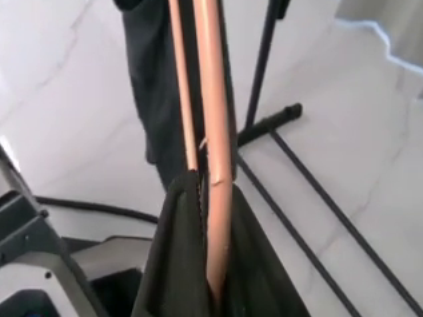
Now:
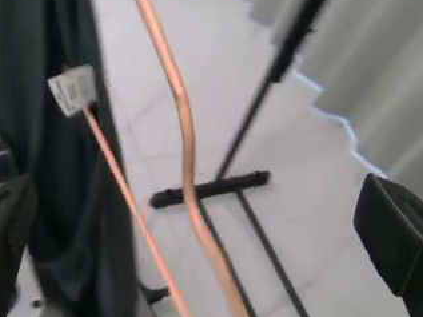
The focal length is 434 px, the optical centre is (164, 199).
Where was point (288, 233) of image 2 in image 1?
[332, 162]
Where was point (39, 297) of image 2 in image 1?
out of view
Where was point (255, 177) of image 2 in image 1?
[286, 113]
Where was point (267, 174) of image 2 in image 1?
[299, 107]
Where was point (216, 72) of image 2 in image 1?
[226, 12]
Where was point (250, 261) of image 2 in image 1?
[297, 199]
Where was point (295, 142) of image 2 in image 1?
[323, 64]
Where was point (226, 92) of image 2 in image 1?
[240, 31]
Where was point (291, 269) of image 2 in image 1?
[341, 198]
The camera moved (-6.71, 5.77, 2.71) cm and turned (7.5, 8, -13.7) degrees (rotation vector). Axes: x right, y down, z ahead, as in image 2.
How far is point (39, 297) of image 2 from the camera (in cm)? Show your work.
Match in image 1: out of view, so can't triangulate
Estimated depth ≈ 35.8 cm
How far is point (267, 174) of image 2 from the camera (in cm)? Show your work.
Match in image 1: (299, 107)
Lens distortion: small
With the camera's turn undone = (299, 107) rotated by (-7.5, -8, 13.7) degrees = (244, 192)
Disparity in x = 244 - 267 = -23 px
Pixels from centre = 244 - 164 = 80 px
Depth = (focal length * move right - pixels from centre * move ahead) / disparity = (434 * (-6.71) - 80 * 2.71) / (-23) = (-2912.14 - 216.8) / (-23) = -3128.94 / (-23) = 136.0 cm
